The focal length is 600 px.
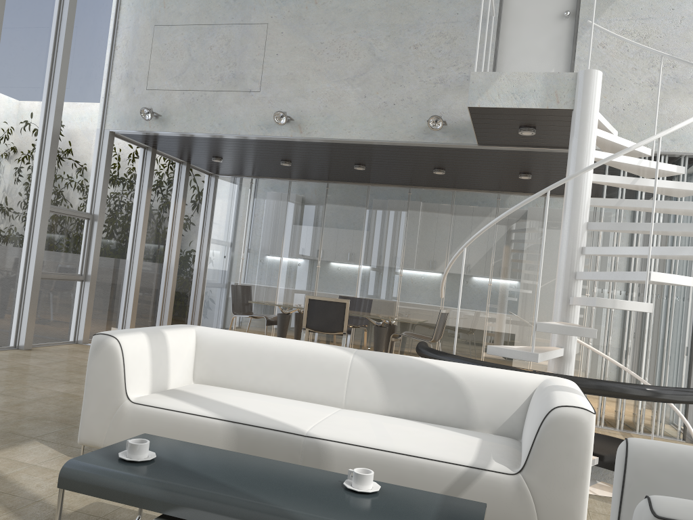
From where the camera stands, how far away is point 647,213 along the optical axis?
6.07 metres

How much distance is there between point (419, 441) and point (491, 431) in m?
0.60

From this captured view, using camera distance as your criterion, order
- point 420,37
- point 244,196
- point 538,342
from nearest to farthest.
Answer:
1. point 420,37
2. point 538,342
3. point 244,196

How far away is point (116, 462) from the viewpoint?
2142mm

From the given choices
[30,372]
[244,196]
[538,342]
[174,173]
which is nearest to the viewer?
[30,372]

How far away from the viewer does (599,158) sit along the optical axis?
4.85 m

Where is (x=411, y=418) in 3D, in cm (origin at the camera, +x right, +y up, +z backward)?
(38, -91, -345)

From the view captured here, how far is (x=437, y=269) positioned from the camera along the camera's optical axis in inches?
356

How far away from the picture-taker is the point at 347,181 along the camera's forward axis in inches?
371

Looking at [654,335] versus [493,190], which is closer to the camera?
[654,335]

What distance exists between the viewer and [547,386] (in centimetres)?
311

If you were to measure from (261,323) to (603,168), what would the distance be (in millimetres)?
5630

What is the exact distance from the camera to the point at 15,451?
3.28m

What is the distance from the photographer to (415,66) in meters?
6.49

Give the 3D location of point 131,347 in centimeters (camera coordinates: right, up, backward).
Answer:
(-118, -48, -330)

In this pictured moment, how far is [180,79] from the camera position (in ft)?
23.9

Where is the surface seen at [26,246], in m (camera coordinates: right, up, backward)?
(-3.52, 0.14, -6.59)

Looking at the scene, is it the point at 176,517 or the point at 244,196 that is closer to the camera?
the point at 176,517

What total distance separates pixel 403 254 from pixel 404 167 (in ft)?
5.76

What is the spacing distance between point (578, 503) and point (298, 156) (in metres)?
6.08

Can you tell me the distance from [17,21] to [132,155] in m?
2.30

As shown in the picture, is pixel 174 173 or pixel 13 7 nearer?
pixel 13 7

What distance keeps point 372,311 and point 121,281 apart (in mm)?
3670
